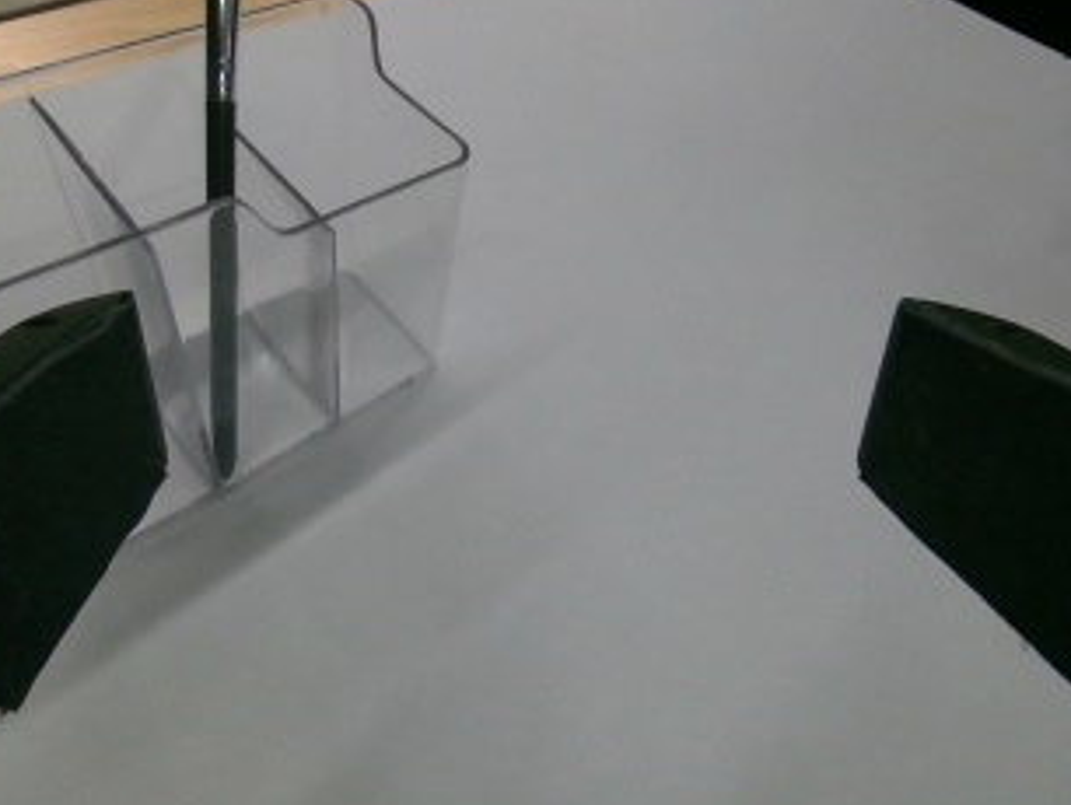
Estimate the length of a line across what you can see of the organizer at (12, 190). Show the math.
True size: about 11.3 cm
Opposite edges: (84, 56), (283, 453)
Apparent size = sqrt((283 - 84)^2 + (453 - 56)^2) = 444 px
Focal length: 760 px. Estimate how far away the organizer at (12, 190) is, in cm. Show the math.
Depth = focal length * true size / apparent size = 760 * 11.3 / 444 = 19.3 cm
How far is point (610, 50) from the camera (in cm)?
40.3
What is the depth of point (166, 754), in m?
0.18
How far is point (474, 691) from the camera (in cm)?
19.7
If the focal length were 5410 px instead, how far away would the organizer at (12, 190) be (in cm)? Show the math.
Depth = focal length * true size / apparent size = 5410 * 11.3 / 444 = 137.7 cm
